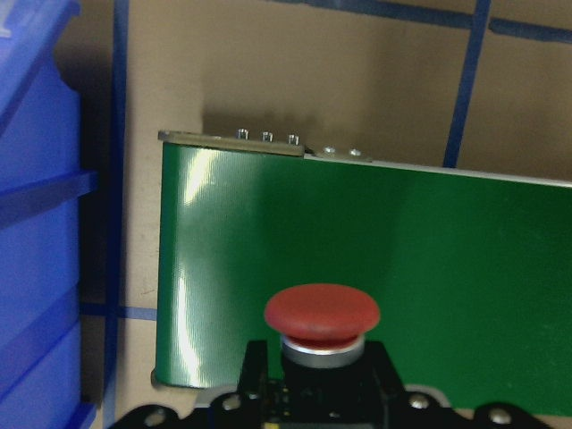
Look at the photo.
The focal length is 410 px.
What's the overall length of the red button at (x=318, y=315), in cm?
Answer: At full length, the red button at (x=318, y=315) measures close to 3.7 centimeters.
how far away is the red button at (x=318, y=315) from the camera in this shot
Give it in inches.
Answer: The distance from the camera to the red button at (x=318, y=315) is 5.1 inches.
